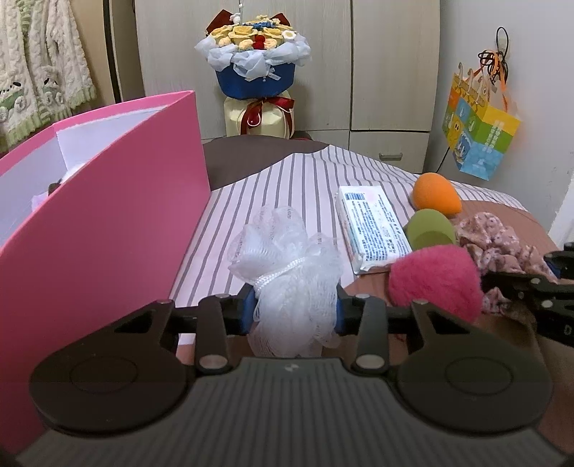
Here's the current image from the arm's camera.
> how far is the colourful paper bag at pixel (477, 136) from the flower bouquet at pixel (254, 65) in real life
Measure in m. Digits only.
0.536
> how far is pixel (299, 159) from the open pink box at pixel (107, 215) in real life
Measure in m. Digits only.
0.245
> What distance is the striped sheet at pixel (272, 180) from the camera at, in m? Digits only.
0.283
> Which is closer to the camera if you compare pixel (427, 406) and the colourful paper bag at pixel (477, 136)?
pixel (427, 406)
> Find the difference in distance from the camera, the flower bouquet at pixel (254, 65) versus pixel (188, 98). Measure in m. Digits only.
0.305
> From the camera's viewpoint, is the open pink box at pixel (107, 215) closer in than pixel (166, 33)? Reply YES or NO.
YES
